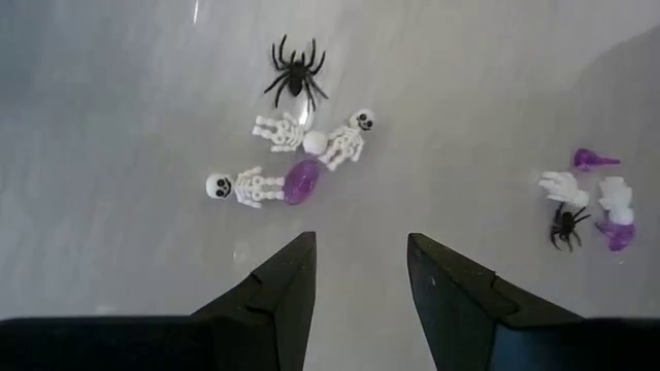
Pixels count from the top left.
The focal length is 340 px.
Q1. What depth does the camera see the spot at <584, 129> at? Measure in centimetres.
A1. 21.9 centimetres, roughly.

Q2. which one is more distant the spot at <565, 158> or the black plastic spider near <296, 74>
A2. The spot at <565, 158> sits farther back.

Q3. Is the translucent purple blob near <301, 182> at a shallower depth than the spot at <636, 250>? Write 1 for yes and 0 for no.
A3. 1

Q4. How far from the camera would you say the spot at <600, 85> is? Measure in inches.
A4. It's about 8.6 inches away.

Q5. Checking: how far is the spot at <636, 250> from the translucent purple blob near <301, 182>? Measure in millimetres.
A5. 269 millimetres or so.

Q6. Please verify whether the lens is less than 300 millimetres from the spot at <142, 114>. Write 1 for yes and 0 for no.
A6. 1

